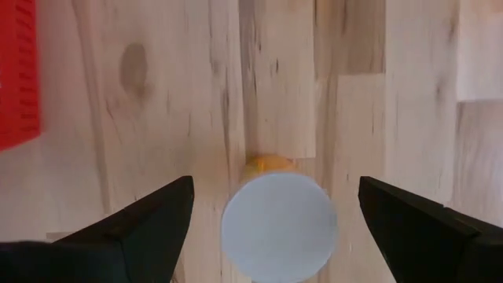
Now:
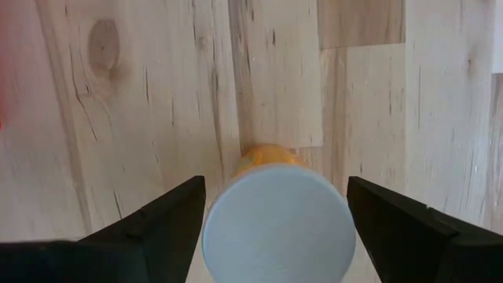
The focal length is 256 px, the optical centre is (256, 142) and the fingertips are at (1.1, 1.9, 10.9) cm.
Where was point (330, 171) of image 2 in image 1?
[321, 179]
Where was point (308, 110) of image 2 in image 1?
[304, 127]
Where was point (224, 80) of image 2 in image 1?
[234, 100]
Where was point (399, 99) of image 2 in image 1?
[380, 120]
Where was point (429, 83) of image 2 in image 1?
[405, 107]
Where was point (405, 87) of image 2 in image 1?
[385, 110]
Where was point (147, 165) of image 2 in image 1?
[164, 168]
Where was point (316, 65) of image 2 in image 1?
[311, 89]
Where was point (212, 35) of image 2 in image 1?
[225, 63]
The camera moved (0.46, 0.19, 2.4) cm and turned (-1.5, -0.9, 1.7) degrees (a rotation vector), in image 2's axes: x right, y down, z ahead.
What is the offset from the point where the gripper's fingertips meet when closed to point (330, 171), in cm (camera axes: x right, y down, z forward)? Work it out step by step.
In image 1: (321, 179)
Lens distortion: small
Corrected for the turn = (321, 179) rotated by (1.5, 0.9, -1.7) degrees = (326, 170)
Parallax in x = 326 - 330 = -4 px, too small to triangulate
Depth by eye ≈ 13.7 cm
Right of the camera = (x - centre x) × depth / focal length = (330 - 256) × 13.7 / 256 = 4.0 cm
Down from the camera = (y - centre y) × depth / focal length = (171 - 142) × 13.7 / 256 = 1.6 cm
From the fingertips = (right, down, depth) - fingertips = (4.0, 1.6, 13.7) - (1.1, 1.9, 10.9) = (2.9, -0.3, 2.8) cm
If I closed now, would that point be between the fingertips? no
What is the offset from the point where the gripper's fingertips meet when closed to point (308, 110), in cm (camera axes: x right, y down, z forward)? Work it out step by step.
In image 1: (304, 127)
Lens distortion: small
Corrected for the turn = (304, 127) rotated by (1.5, 0.9, -1.7) degrees = (308, 119)
Parallax in y = 119 - 110 = 9 px, too small to triangulate
Depth by eye ≈ 13.3 cm
Right of the camera = (x - centre x) × depth / focal length = (308 - 256) × 13.3 / 256 = 2.7 cm
Down from the camera = (y - centre y) × depth / focal length = (110 - 142) × 13.3 / 256 = -1.7 cm
From the fingertips = (right, down, depth) - fingertips = (2.7, -1.7, 13.3) - (1.1, 1.9, 10.9) = (1.6, -3.6, 2.4) cm
If I closed now, would that point be between the fingertips? no
